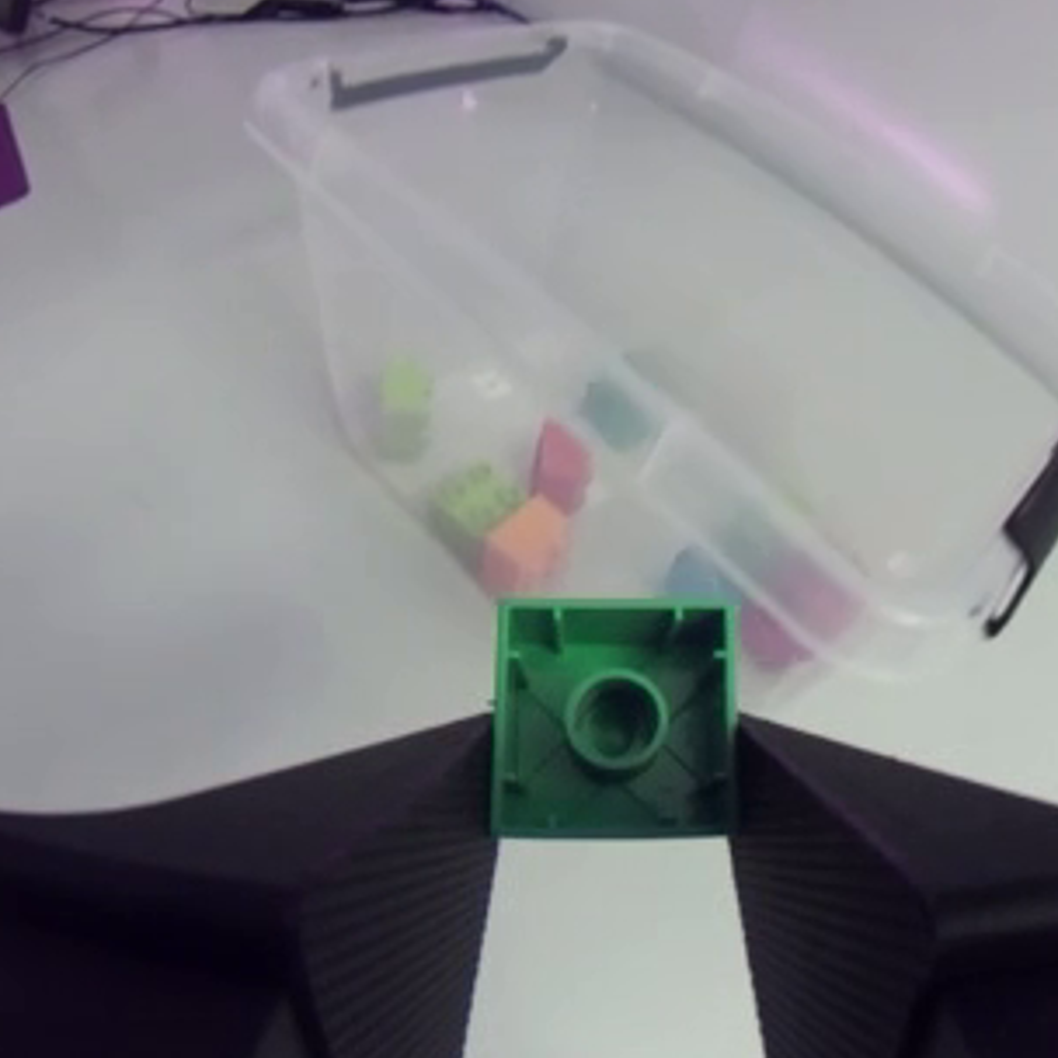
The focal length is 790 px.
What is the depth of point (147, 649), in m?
0.274
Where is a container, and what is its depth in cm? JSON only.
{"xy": [708, 370], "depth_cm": 37.0}
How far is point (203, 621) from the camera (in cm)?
28.9
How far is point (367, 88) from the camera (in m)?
0.260
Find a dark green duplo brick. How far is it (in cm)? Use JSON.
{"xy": [600, 687], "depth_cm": 9.9}
